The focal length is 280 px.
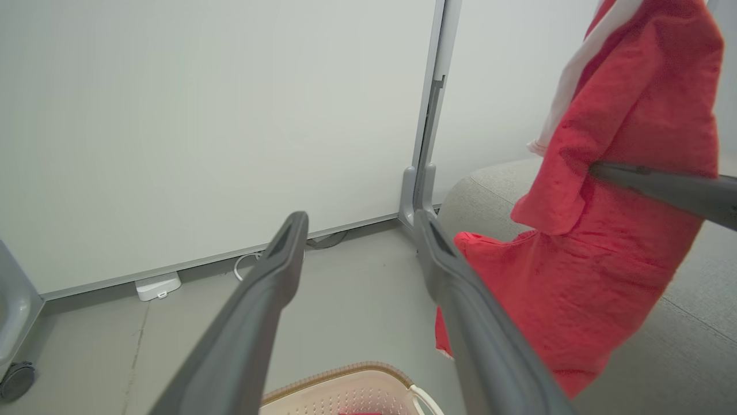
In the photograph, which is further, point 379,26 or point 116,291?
point 116,291

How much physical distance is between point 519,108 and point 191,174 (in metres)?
1.00

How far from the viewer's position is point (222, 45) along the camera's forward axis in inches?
20.35

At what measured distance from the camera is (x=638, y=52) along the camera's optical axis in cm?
13.1

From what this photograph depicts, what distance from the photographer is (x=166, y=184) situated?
0.58 m

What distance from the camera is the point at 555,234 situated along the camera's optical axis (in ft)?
0.57

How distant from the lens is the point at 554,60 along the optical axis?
36.11 inches

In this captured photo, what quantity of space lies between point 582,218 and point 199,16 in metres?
0.63

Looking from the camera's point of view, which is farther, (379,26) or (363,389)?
(379,26)

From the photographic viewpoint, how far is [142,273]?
25.45 inches

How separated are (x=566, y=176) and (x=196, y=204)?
69.2 centimetres

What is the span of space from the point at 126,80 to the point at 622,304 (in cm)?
71.8

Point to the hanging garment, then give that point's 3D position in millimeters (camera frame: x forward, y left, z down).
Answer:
(611, 242), at (170, -151, 27)

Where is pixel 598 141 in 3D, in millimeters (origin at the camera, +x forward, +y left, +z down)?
(155, -130, -32)

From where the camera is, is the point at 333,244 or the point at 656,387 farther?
the point at 333,244

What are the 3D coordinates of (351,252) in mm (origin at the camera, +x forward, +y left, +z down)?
(873, 52, 166)

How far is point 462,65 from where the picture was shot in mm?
774

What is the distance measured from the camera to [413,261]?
2.791 ft
